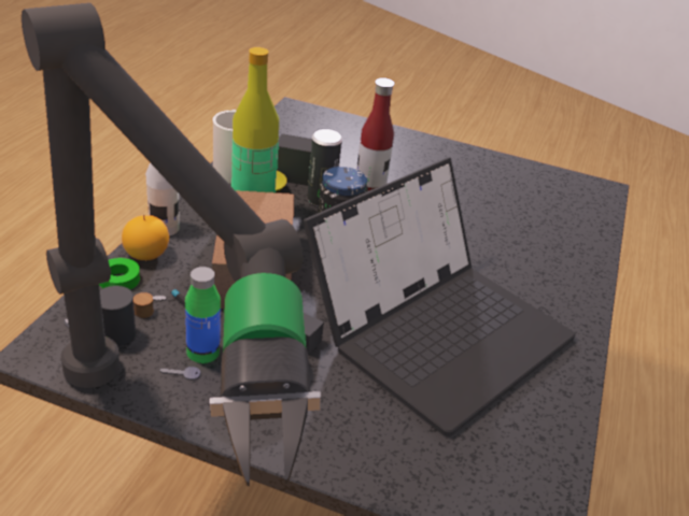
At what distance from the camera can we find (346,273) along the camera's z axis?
1093 mm

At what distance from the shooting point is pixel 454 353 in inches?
43.51

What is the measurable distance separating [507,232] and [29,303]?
1299mm

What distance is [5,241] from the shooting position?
223.1cm

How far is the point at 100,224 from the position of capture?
7.700 ft

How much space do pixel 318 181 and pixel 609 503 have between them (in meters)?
0.982

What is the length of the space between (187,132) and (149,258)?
1.751 meters

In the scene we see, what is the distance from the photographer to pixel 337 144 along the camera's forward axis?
1.333 m

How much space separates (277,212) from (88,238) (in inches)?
15.65

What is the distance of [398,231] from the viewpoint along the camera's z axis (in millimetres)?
1159

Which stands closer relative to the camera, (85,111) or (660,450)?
(85,111)

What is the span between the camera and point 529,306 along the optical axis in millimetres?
1211

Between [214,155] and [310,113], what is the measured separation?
35.4 cm

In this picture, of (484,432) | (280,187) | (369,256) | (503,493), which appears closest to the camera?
(503,493)

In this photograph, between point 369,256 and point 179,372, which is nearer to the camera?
point 179,372

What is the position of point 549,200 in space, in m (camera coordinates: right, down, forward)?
(0.402, -0.113, 1.510)

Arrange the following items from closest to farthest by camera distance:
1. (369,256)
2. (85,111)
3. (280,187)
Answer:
(85,111)
(369,256)
(280,187)

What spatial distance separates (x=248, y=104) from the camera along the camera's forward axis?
1.219 m

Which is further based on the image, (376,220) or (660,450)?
(660,450)

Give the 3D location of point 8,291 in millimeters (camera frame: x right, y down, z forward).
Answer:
(-898, 91, 2056)

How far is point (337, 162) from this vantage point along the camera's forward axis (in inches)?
53.47

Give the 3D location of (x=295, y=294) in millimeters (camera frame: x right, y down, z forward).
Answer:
(-44, 32, 685)

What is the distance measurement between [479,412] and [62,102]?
642 millimetres
